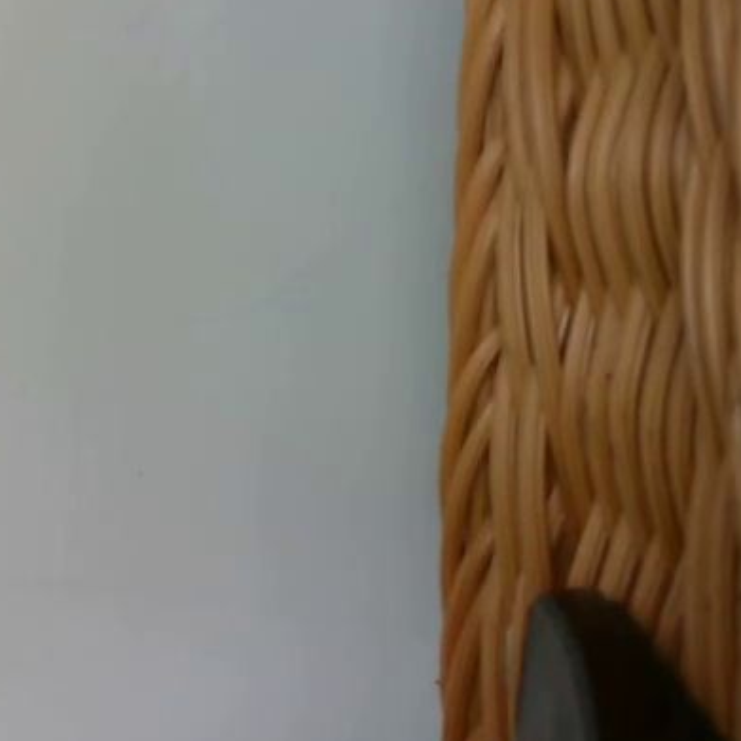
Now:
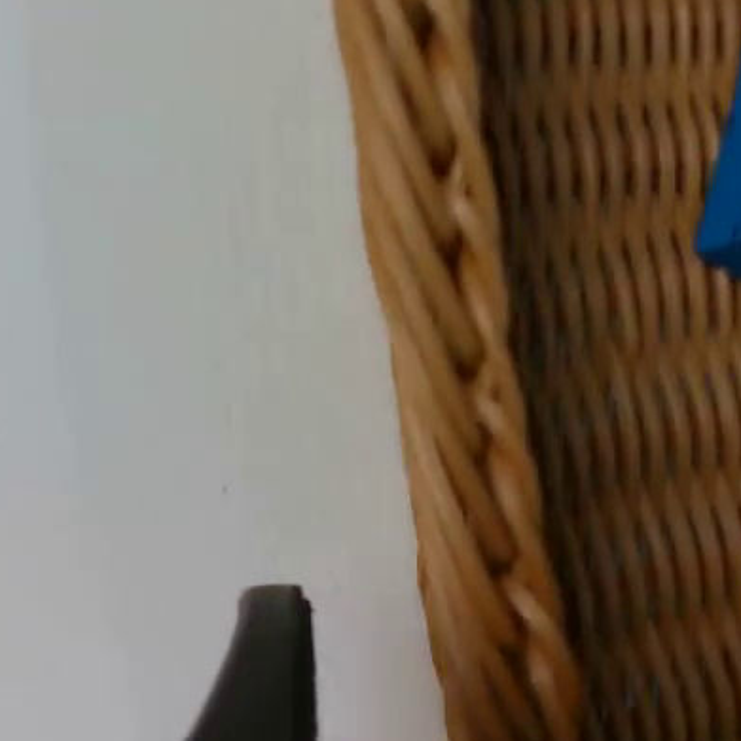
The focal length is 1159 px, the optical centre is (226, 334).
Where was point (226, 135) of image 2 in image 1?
out of view
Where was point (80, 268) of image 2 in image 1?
out of view
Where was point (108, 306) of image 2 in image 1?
out of view
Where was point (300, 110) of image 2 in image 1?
out of view
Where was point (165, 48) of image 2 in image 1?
out of view
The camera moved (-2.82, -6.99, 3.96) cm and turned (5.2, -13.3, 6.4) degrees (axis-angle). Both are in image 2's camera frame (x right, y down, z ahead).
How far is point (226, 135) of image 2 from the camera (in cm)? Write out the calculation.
In image 1: out of view, so can't triangulate
Depth by eye ≈ 21.1 cm
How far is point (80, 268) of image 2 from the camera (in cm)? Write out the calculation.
In image 1: out of view, so can't triangulate
Depth by eye ≈ 20.2 cm
